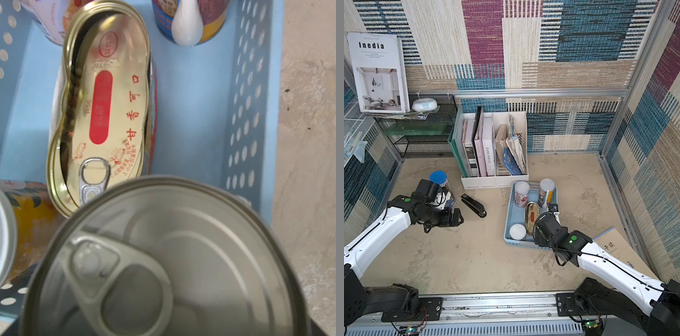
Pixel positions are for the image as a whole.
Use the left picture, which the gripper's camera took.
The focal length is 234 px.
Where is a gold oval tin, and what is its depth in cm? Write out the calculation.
Position in the image: (104, 104)
Edges: (59, 103), (155, 116)
Size in pixels = √((155 - 59)² + (116 - 103)²) = 97 px
Physical size ≈ 6.9 cm
Depth = focal length × physical size / size in pixels = 234 × 6.9 / 97 = 16.6 cm
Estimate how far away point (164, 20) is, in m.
0.19
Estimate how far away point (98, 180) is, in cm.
15.5
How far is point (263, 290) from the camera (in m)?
0.07
